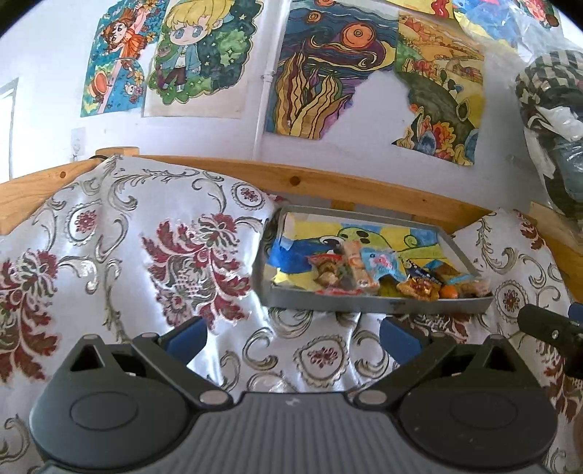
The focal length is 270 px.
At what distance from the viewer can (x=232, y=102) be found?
1.721 feet

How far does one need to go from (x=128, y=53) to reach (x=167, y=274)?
0.628 meters

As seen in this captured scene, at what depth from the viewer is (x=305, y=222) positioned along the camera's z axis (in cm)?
52.9

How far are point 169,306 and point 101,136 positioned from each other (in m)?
0.594

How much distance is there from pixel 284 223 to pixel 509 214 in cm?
48.9

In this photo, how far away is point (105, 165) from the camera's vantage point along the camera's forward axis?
1.178 ft

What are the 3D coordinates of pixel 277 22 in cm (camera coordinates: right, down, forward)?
(-3.8, -52.2, 44.5)

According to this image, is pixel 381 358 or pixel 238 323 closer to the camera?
pixel 381 358

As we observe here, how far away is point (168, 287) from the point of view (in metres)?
0.300

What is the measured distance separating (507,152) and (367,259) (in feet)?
1.892

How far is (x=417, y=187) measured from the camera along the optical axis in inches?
23.34

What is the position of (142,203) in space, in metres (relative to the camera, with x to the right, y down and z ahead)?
(-0.218, -0.072, 0.340)

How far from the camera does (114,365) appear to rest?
2.48 inches

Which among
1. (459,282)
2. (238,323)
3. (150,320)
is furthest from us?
(459,282)

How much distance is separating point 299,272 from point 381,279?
4.62 inches

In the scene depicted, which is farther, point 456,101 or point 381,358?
point 456,101

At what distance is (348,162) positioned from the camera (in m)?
0.578

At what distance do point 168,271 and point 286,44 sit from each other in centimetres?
52.8

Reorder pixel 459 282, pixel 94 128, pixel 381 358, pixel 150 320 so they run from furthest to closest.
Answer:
pixel 94 128 → pixel 459 282 → pixel 381 358 → pixel 150 320

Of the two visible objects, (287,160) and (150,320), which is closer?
(150,320)

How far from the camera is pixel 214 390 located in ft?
0.203

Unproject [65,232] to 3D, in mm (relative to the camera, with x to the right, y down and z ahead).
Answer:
(-303, -27, 262)

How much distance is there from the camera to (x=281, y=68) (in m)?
0.492
